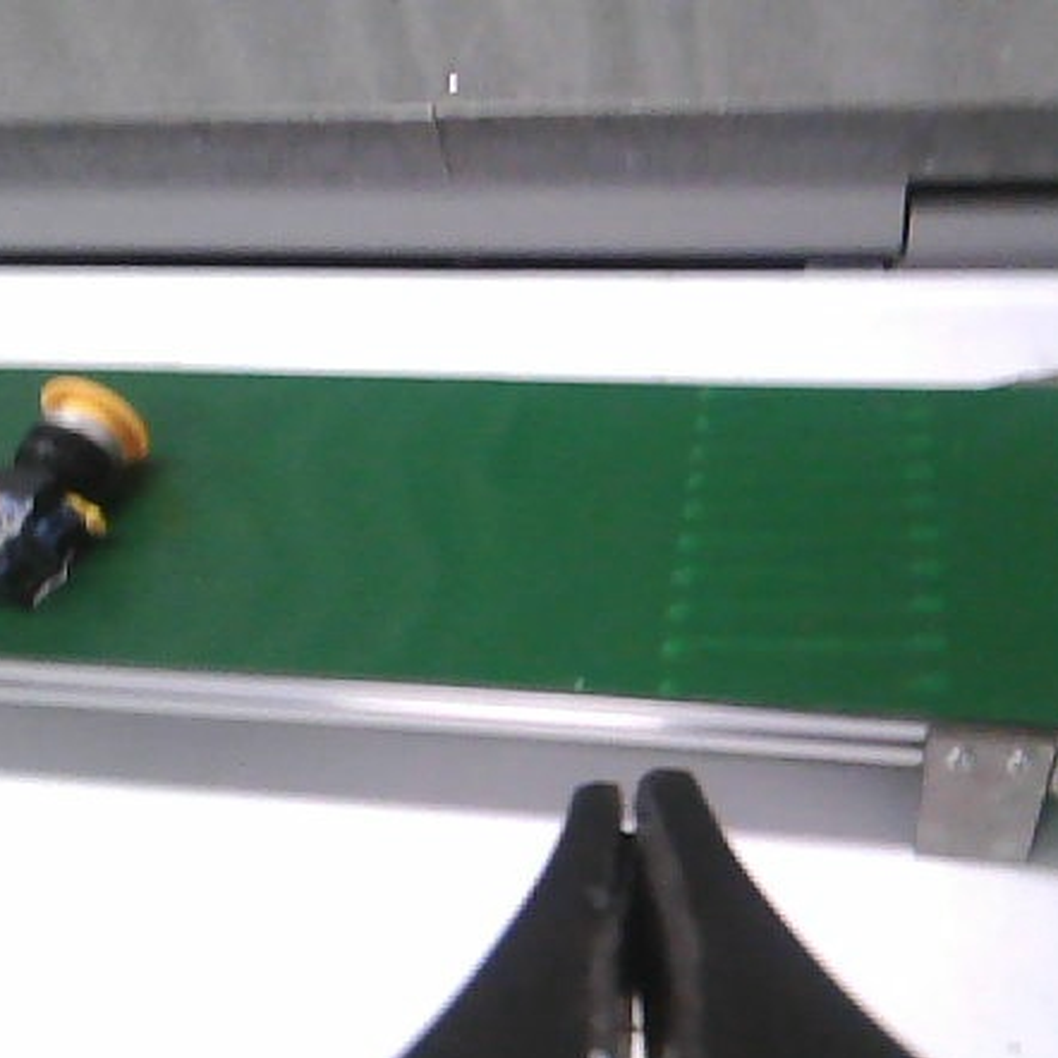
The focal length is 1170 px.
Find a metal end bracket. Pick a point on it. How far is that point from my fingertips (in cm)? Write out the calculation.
Where the fingertips would meet: pixel (648, 868), depth ≈ 11.7 cm
Metal end bracket: pixel (987, 788), depth ≈ 32.4 cm
Forward = object depth - fingertip depth = 32.4 - 11.7 = 20.7 cm
Right of the fingertips ≈ 9.5 cm
Down from the fingertips ≈ 3.4 cm
Total distance = sqrt(forward^2 + right^2 + down^2) = sqrt(20.7^2 + 9.5^2 + 3.4^2) = 23.0 cm
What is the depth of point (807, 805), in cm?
37.5
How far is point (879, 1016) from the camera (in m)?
0.33
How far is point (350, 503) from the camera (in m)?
0.39
